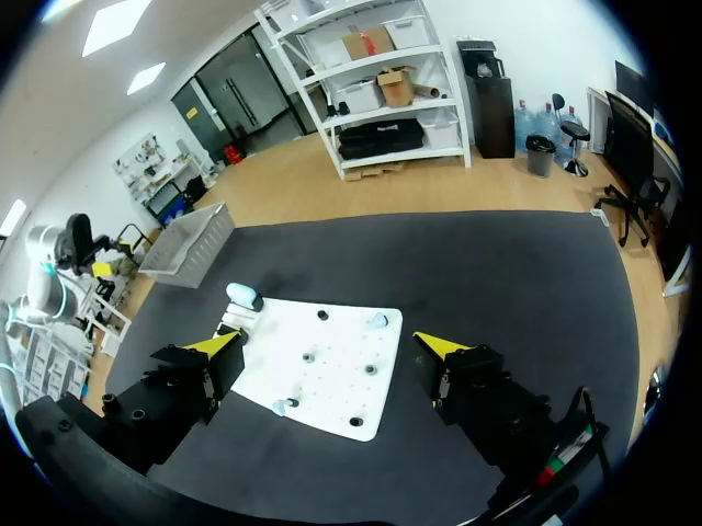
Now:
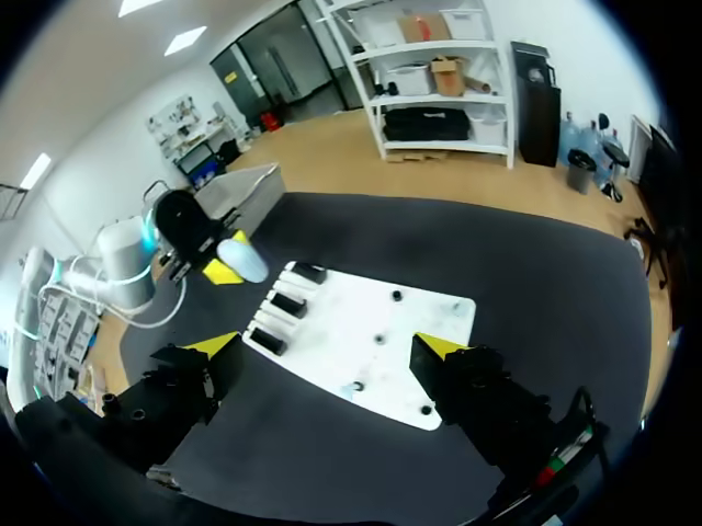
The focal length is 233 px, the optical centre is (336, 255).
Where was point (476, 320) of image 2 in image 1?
[405, 330]
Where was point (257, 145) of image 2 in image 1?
[222, 179]
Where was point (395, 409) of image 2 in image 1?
[330, 422]
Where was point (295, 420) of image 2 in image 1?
[248, 437]
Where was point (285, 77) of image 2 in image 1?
[244, 108]
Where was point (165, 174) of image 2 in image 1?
[135, 217]
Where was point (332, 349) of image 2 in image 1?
[271, 370]
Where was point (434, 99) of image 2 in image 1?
[385, 112]
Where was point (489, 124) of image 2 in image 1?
[442, 127]
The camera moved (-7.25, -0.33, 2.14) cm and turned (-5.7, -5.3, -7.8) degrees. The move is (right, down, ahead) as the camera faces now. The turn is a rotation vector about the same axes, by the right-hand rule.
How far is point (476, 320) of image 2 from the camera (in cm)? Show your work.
In image 1: (405, 330)
Lens distortion: too large to triangulate
Estimated depth: about 23.2 cm
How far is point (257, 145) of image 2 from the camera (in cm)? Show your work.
In image 1: (222, 179)
Lens distortion: too large to triangulate
Estimated depth: about 389.5 cm
